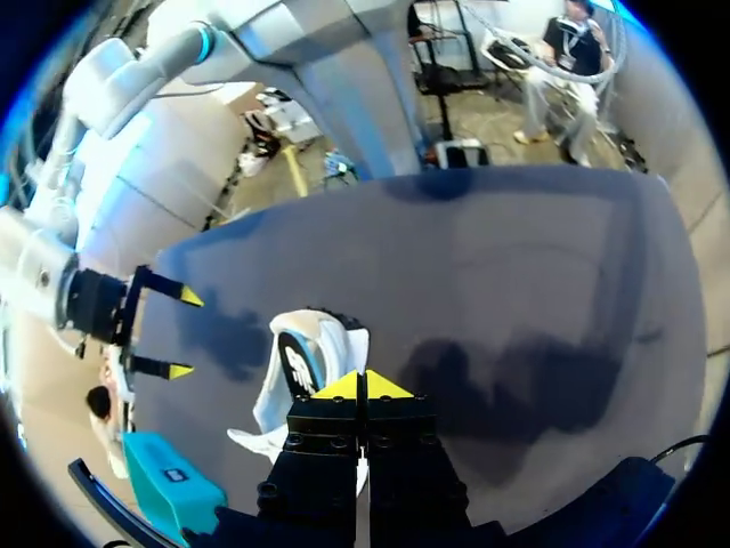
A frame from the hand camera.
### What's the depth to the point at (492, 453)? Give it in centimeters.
20.1 centimeters

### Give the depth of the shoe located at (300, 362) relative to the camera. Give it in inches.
8.8 inches

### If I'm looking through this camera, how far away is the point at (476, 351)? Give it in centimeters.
25.8 centimeters

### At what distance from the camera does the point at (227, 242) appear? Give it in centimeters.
52.4 centimeters

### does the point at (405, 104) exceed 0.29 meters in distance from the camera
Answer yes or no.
Yes

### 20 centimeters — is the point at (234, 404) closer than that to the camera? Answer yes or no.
No

